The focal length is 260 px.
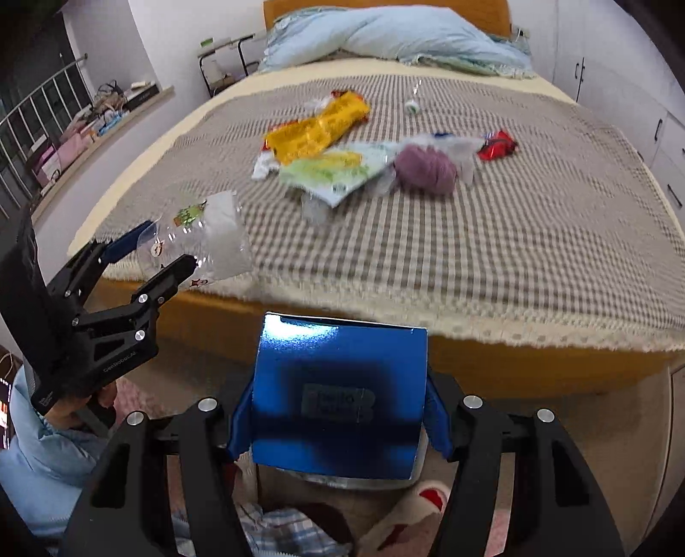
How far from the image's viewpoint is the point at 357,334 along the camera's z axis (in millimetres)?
94

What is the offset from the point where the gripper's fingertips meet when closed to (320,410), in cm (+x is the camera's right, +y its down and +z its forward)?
(-0.9, 0.8, -4.1)

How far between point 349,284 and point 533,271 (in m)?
0.198

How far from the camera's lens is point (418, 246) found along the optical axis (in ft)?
0.858

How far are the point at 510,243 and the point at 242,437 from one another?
29.9 cm

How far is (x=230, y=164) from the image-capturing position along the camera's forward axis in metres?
0.393

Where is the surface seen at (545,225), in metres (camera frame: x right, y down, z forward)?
(0.256, -0.077, 0.255)

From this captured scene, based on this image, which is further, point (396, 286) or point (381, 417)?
point (396, 286)

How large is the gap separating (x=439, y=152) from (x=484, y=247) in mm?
138

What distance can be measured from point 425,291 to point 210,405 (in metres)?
0.207

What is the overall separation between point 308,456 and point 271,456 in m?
0.015

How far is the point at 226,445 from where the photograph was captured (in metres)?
0.064

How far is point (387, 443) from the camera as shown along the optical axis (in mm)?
86

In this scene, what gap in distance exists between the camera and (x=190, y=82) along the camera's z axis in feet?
4.249

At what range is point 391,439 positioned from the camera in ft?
0.282

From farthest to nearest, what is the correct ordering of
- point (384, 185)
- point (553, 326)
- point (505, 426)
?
point (384, 185) > point (553, 326) > point (505, 426)

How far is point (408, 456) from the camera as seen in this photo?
0.276ft

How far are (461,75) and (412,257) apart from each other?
824mm

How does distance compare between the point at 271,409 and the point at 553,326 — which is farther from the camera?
the point at 553,326

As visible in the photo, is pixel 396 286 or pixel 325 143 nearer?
pixel 396 286

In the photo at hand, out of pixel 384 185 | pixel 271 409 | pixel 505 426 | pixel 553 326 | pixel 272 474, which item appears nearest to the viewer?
pixel 505 426

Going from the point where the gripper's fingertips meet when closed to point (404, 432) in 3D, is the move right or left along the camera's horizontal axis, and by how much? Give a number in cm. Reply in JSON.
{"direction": "right", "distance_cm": 2.2}

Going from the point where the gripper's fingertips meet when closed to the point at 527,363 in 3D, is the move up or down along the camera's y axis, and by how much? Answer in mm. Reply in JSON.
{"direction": "down", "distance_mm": 46}

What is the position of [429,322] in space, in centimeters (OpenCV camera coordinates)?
(8.0, 3.3, 23.2)

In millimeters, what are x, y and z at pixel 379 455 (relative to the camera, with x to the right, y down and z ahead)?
(14, 64, 85)

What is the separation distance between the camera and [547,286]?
21.6 cm

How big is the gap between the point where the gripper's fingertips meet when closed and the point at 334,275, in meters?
0.139
